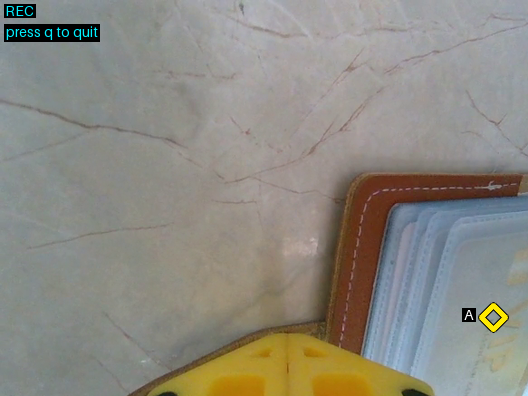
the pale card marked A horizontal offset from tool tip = 0.06 m right
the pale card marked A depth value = 0.10 m
